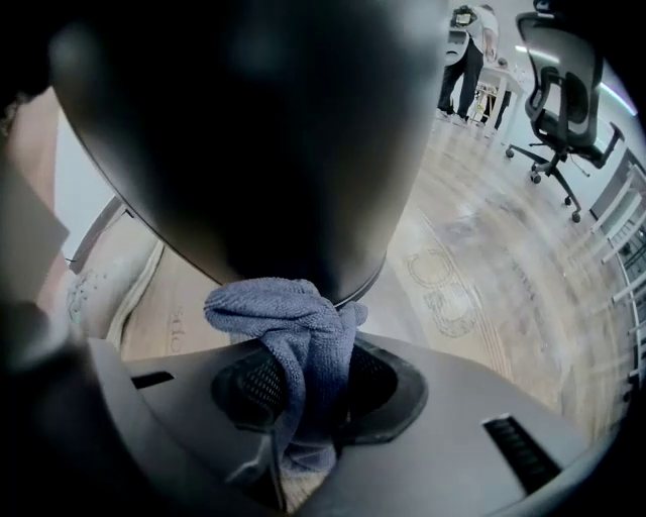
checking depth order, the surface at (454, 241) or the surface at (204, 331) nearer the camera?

surface at (204, 331)

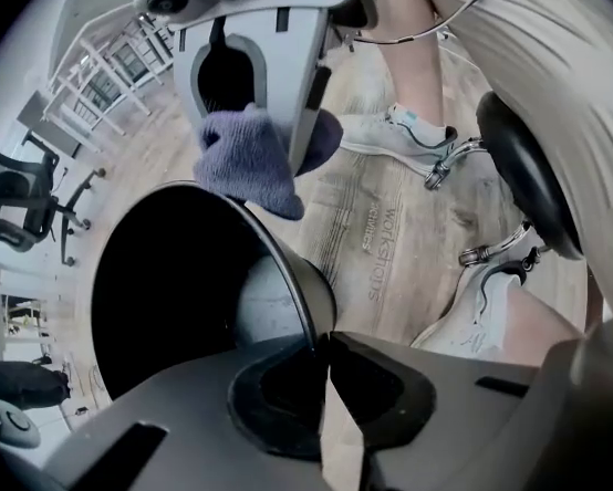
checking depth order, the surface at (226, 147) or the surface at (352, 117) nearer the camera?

surface at (226, 147)

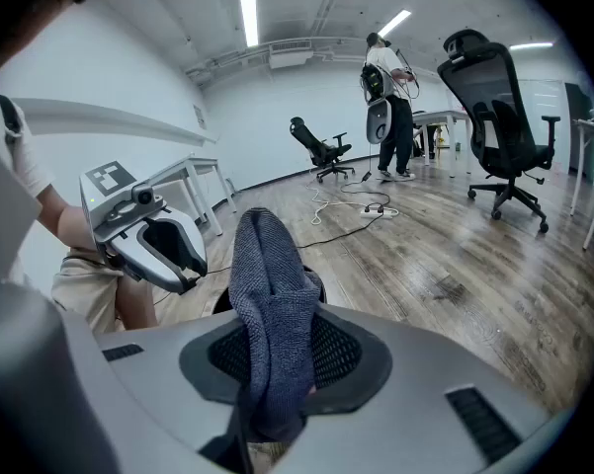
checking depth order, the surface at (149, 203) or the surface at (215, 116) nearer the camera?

surface at (149, 203)

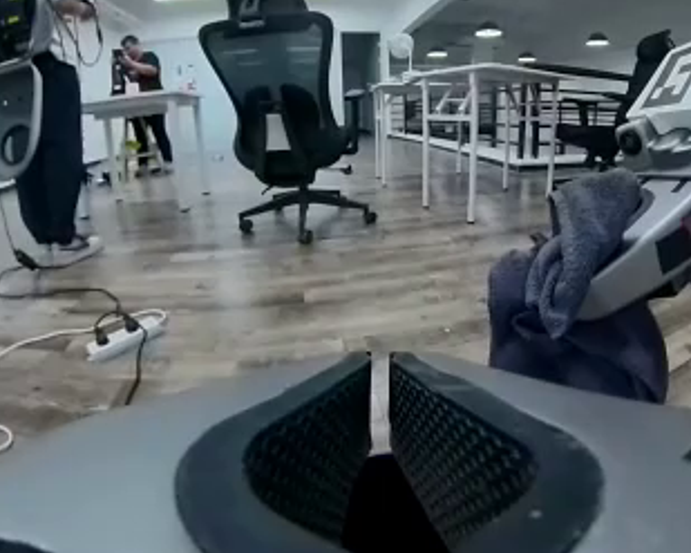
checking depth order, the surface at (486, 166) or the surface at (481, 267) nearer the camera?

surface at (481, 267)

